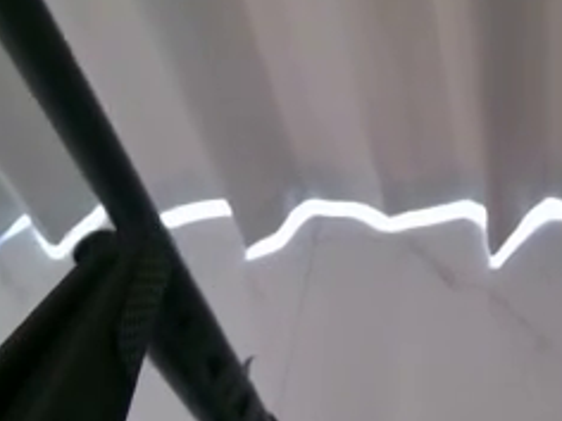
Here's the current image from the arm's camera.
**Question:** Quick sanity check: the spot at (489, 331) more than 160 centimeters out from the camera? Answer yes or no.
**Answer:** No

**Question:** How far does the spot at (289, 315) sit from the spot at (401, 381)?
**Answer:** 22.2 centimeters or so.

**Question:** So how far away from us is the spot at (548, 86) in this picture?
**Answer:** Looks like 102.7 centimeters.

